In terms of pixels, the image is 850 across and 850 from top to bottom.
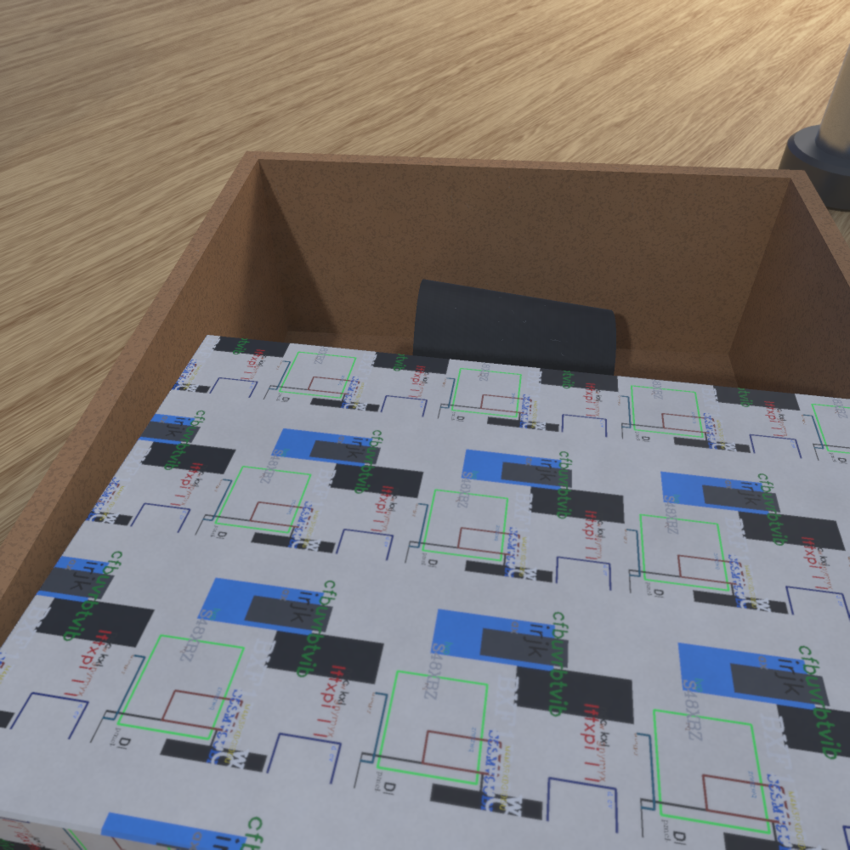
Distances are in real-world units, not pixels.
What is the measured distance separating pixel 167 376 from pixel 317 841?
8.40 inches

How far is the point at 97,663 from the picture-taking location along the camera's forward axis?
167 millimetres

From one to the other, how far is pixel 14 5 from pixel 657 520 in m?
1.205

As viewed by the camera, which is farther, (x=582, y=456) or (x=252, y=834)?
(x=582, y=456)

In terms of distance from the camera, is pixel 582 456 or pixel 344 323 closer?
pixel 582 456

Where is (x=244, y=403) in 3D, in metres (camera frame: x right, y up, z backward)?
(-0.057, 0.007, -0.234)

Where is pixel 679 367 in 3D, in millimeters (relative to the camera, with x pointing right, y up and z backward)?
(157, 35, -457)

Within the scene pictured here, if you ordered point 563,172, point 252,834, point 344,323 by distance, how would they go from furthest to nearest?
1. point 344,323
2. point 563,172
3. point 252,834

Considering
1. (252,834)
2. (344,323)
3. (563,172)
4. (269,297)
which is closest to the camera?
(252,834)

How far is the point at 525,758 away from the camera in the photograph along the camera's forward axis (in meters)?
0.152

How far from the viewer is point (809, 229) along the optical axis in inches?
14.04

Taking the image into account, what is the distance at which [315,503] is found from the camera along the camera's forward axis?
20.3 centimetres

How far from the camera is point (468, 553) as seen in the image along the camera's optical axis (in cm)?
19.0

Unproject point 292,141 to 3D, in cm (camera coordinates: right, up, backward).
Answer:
(-12.5, 26.8, -70.4)

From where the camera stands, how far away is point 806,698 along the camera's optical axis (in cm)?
16.1

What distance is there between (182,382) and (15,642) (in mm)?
96

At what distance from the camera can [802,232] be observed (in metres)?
0.364

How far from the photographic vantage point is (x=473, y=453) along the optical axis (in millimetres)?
218

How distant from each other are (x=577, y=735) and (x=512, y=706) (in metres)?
0.014

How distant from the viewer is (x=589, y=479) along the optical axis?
0.210m

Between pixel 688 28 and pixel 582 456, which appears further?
pixel 688 28

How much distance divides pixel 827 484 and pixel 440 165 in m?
0.267

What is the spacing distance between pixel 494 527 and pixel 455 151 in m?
0.561
